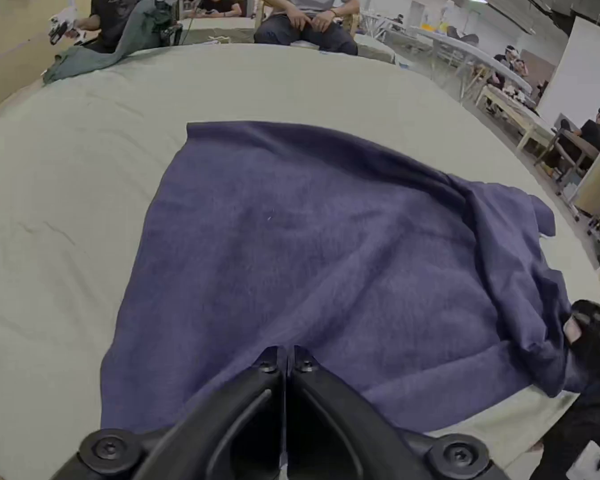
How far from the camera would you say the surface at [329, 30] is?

Around 41.4 inches.

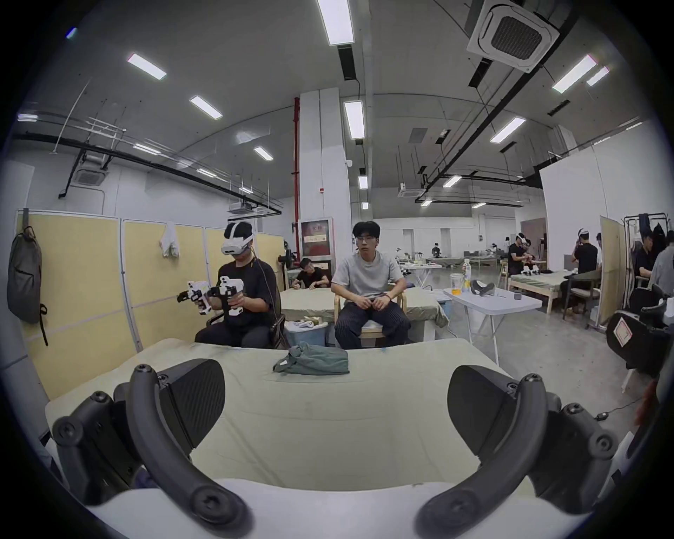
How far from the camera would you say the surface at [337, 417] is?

Around 20.7 inches.

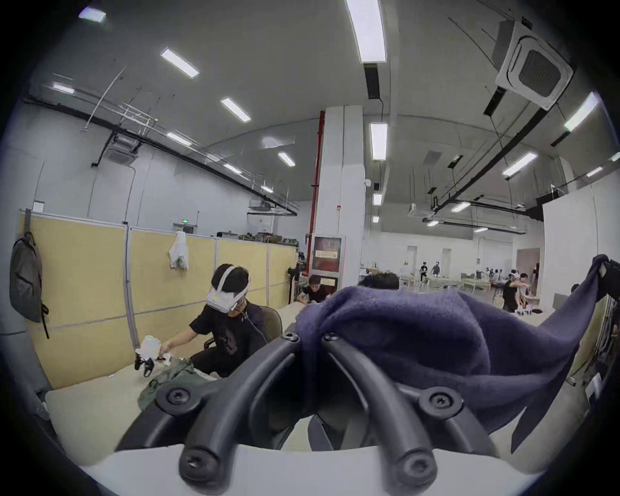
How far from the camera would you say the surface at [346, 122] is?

Around 155.5 inches.

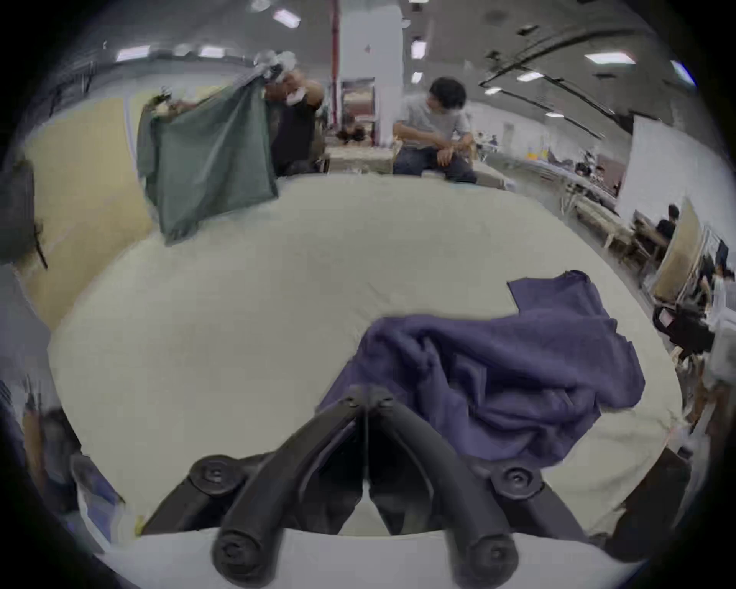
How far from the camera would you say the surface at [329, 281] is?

Around 13.1 inches.

